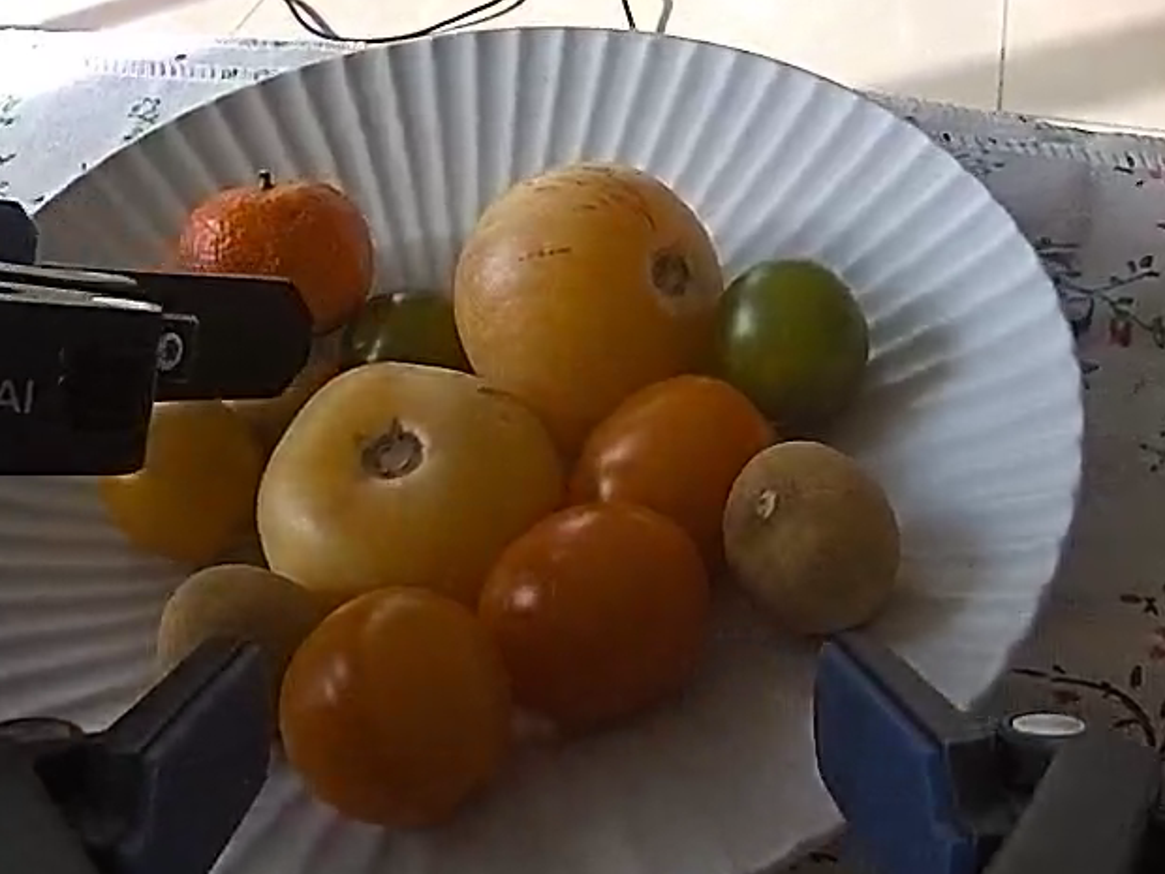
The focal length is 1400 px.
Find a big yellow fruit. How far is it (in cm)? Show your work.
Location: (583, 275)
Endpoints: (470, 362), (697, 218)
Size in pixels = sqrt((697 - 470)**2 + (362 - 218)**2) = 269 px
Actual size ~ 4.6 cm
Depth = focal length * actual size / size in pixels = 1400 * 4.6 / 269 = 23.9 cm
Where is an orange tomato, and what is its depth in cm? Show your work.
Location: (395, 707)
Endpoints: (398, 589), (398, 827)
Size in pixels = 827 - 589 = 238 px
Actual size ~ 3.2 cm
Depth = focal length * actual size / size in pixels = 1400 * 3.2 / 238 = 18.8 cm
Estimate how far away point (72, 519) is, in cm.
23.7
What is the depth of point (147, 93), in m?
0.377
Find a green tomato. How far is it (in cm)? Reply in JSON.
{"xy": [793, 341], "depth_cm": 22.6}
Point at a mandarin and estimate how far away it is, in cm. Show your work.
Location: (282, 237)
Endpoints: (207, 199), (375, 283)
Size in pixels = sqrt((375 - 207)**2 + (283 - 199)**2) = 188 px
Actual size ~ 3.6 cm
Depth = focal length * actual size / size in pixels = 1400 * 3.6 / 188 = 26.8 cm
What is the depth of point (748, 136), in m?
0.280
